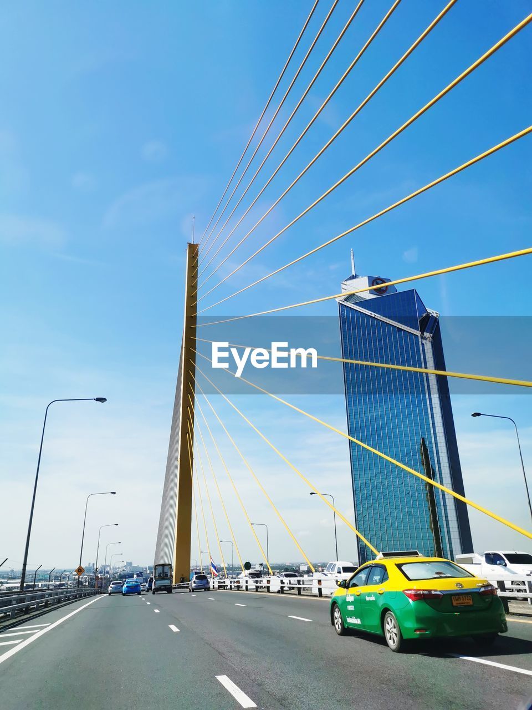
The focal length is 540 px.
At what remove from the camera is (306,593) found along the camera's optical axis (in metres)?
26.0

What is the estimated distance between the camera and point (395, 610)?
25.4ft

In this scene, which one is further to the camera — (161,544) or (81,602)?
(161,544)

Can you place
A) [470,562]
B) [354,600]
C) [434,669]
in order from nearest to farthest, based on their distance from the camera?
[434,669] < [354,600] < [470,562]

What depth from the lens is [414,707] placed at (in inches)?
197

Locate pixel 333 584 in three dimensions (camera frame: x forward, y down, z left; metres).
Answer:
(20.80, 8.78, -2.59)

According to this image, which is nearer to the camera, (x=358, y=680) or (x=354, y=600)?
(x=358, y=680)

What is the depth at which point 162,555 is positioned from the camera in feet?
167

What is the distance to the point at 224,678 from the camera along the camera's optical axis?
6.59m

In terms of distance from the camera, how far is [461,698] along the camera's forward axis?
17.2 ft

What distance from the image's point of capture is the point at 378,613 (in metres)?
8.35

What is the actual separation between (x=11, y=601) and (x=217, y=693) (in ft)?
52.8

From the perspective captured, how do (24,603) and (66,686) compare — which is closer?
(66,686)

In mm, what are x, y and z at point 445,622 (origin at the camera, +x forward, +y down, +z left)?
(7266, 3570, -2393)

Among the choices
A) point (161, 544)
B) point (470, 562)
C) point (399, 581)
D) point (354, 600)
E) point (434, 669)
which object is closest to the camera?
point (434, 669)

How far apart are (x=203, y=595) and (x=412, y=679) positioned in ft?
86.2

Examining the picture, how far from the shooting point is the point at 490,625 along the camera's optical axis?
292 inches

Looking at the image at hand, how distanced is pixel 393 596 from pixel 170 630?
652 cm

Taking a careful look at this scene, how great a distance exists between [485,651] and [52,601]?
27982 mm

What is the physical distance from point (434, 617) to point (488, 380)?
10.6 ft

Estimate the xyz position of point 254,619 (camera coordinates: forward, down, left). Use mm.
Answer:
(13758, 6690, 287)

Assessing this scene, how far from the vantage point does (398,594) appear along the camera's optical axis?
25.3 ft

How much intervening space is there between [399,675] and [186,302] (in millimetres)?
28432
